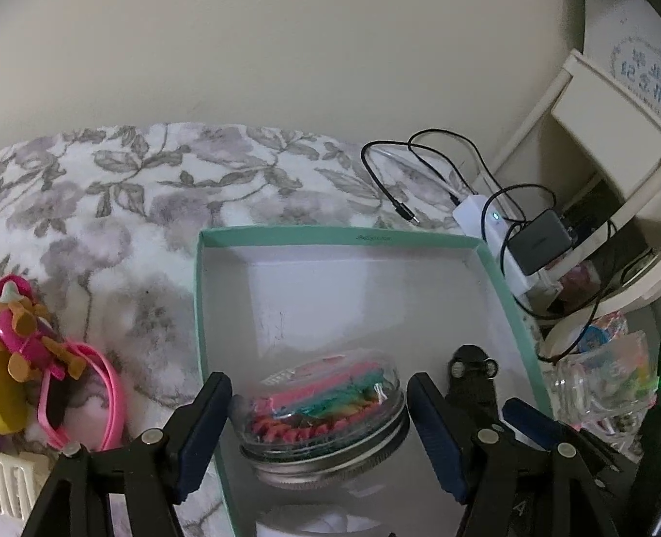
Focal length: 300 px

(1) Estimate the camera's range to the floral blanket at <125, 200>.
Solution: ~17.4 centimeters.
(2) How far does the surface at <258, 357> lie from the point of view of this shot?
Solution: ~14.9 centimeters.
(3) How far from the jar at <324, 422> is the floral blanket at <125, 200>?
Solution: ~19.8 centimeters.
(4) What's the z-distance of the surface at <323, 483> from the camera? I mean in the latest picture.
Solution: ~7.6 centimeters.
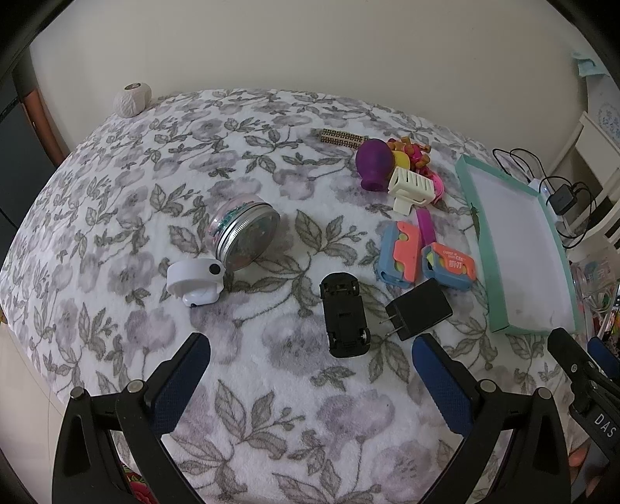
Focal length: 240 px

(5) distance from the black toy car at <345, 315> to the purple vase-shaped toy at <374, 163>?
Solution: ~18.3 centimeters.
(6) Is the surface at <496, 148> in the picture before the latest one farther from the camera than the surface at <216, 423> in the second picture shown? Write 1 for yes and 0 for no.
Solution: 1
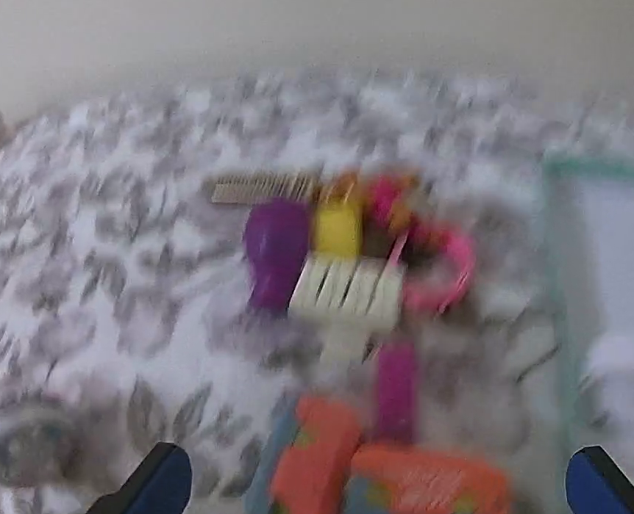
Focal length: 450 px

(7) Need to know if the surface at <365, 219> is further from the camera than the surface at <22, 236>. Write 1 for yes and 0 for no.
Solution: 0
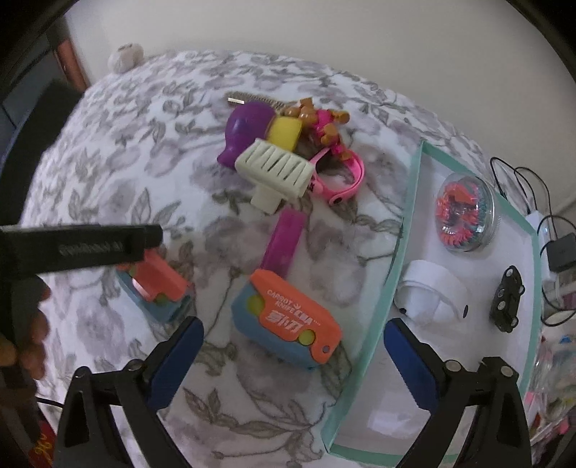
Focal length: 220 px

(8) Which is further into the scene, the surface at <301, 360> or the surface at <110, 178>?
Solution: The surface at <110, 178>.
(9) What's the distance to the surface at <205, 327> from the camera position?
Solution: ~14.7 centimeters.
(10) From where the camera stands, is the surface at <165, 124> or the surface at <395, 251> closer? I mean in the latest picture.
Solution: The surface at <395, 251>.
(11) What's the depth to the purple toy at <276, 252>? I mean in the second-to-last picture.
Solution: ~24.2 centimeters.
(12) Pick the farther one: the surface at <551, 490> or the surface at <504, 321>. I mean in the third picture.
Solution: The surface at <504, 321>.
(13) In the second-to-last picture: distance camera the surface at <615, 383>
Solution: ~17.2 centimeters.
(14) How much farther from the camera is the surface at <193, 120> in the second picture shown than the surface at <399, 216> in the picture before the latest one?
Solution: 14.9 centimeters.
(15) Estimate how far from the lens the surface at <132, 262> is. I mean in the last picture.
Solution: ~9.2 centimeters.
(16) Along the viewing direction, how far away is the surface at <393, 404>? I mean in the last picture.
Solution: ~12.9 centimeters.
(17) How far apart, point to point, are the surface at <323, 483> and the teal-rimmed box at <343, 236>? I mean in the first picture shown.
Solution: ~14.7 centimeters.
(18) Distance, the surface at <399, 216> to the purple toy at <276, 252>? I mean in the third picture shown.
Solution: ~6.9 centimeters.
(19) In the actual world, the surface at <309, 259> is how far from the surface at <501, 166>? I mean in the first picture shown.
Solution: ~41.7 centimeters.
